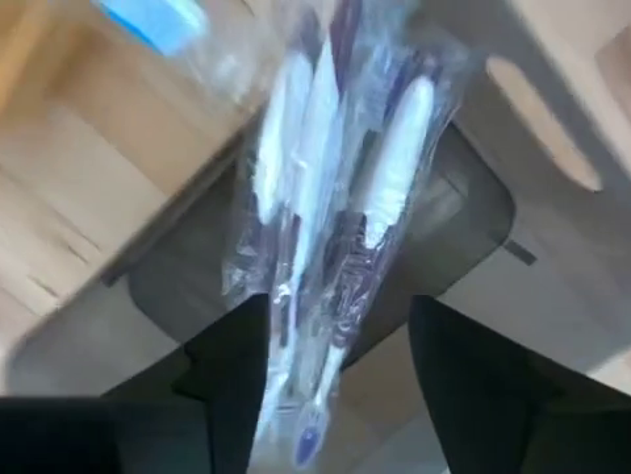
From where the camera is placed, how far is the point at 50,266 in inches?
8.27

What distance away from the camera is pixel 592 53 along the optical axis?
0.617ft

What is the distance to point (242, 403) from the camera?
7.7 centimetres

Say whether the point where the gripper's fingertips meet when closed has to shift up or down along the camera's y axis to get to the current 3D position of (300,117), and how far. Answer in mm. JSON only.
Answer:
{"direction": "up", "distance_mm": 55}

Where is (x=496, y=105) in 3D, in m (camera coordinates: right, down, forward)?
(0.081, -0.059, 0.193)

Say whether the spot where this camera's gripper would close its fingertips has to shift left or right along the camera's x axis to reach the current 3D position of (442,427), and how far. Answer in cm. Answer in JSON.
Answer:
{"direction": "right", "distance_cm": 1.9}

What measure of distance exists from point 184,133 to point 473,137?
13.2 centimetres

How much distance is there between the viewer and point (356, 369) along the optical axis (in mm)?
234

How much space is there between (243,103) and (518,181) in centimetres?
13.3

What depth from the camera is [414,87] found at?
13.1 cm

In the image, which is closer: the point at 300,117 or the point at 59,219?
the point at 300,117

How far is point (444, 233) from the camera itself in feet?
0.69

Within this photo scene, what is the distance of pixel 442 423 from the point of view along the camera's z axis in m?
0.09

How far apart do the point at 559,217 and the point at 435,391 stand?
6.24 inches

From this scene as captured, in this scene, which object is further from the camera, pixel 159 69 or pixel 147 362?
pixel 147 362

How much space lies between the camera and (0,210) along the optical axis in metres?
0.20

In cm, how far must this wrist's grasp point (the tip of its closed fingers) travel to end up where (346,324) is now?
6.6

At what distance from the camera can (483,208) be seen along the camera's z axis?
0.680 feet

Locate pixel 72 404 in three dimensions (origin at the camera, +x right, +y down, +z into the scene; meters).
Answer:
(-0.020, 0.014, 0.034)

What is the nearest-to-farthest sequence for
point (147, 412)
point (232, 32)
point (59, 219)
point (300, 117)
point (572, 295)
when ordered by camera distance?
point (147, 412) < point (300, 117) < point (232, 32) < point (59, 219) < point (572, 295)

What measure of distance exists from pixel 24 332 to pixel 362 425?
0.637 feet

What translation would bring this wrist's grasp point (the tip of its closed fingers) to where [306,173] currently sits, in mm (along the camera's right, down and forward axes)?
(-10, -39, 27)

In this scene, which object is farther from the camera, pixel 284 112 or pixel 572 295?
pixel 572 295

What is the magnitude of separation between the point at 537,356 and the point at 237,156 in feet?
0.51

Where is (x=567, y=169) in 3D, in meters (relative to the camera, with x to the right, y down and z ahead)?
(0.117, -0.032, 0.202)

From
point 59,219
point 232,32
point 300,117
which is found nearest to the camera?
point 300,117

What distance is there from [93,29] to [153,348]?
0.514ft
